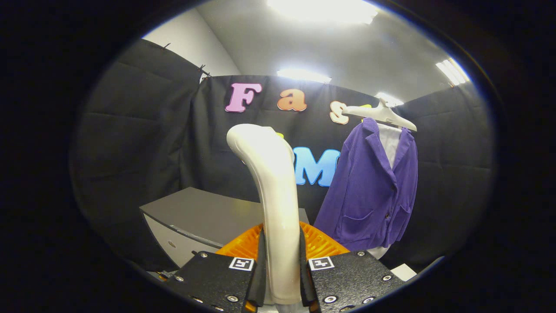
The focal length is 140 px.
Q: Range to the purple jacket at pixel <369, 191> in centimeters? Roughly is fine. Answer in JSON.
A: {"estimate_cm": 41}
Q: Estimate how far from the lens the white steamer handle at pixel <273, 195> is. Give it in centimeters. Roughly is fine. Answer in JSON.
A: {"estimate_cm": 12}
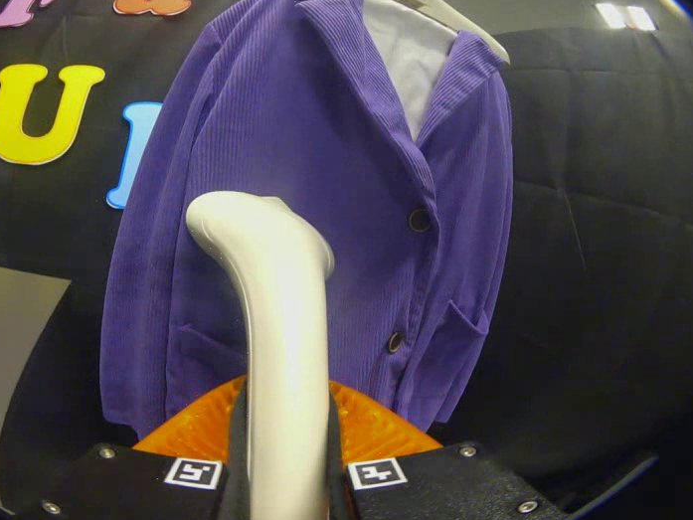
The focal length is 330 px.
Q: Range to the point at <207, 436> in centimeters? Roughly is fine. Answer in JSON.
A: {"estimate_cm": 9}
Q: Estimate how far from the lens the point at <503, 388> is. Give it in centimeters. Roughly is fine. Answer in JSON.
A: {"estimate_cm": 66}
